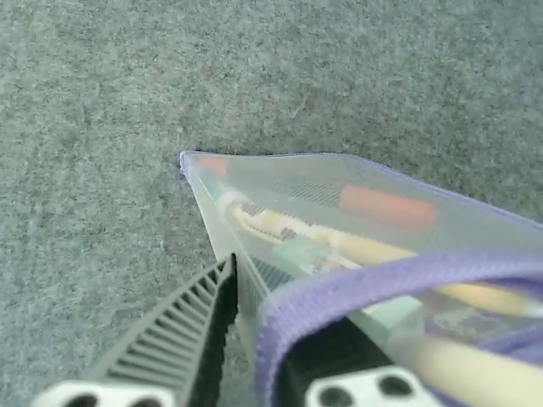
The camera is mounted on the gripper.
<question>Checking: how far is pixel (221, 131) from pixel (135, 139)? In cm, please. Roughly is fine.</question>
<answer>6</answer>
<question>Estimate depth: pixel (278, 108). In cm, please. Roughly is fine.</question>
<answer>29</answer>
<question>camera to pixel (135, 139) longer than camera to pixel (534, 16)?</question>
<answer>no</answer>
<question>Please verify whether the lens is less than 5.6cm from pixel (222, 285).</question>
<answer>no</answer>
